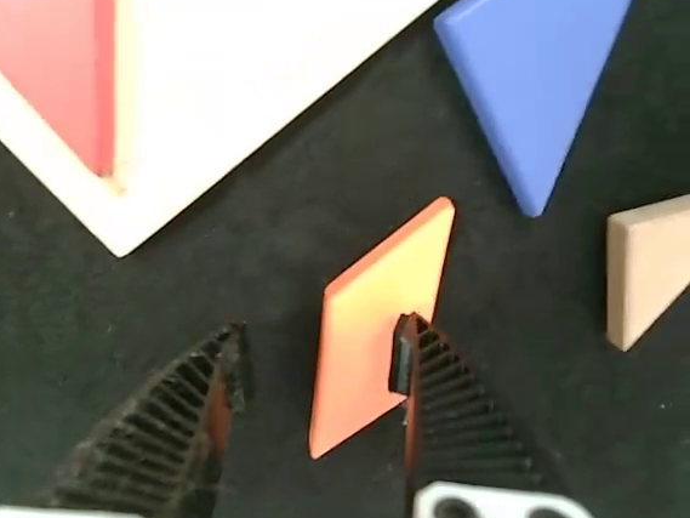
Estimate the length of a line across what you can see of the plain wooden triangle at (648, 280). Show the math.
Actual size ≈ 3.0 cm
Edges: (648, 205), (648, 328)
Apparent size = 328 − 205 = 123 px
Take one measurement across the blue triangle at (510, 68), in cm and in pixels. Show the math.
Actual size ≈ 3.3 cm
Edges: (440, 39), (587, 101)
Apparent size = √((587 − 440)² + (101 − 39)²) = 160 px
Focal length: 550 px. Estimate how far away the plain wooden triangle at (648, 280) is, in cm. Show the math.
Depth = focal length × actual size ÷ apparent size = 550 × 3.0 ÷ 123 = 13.4 cm
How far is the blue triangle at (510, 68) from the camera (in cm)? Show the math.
Depth = focal length × actual size ÷ apparent size = 550 × 3.3 ÷ 160 = 11.3 cm
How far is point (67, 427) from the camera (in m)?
0.15
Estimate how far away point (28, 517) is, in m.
0.07
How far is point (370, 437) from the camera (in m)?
0.16
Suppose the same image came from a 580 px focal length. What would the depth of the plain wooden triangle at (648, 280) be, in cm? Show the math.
Depth = focal length × actual size ÷ apparent size = 580 × 3.0 ÷ 123 = 14.1 cm
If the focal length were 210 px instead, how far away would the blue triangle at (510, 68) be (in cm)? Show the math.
Depth = focal length × actual size ÷ apparent size = 210 × 3.3 ÷ 160 = 4.3 cm
